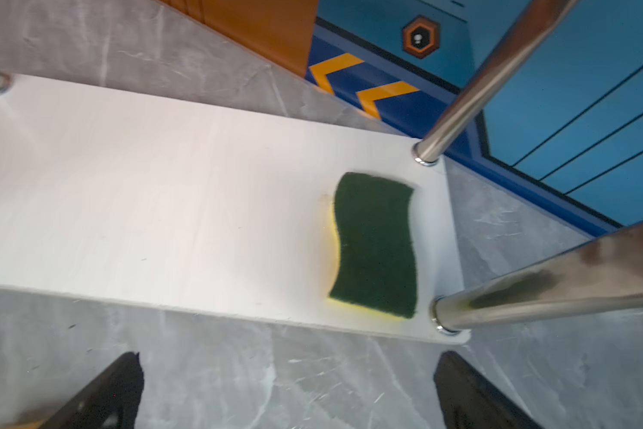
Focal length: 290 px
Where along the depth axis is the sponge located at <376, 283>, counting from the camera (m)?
0.231 m

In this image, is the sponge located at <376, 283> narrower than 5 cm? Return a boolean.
false

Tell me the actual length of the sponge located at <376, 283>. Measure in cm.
10.9 cm

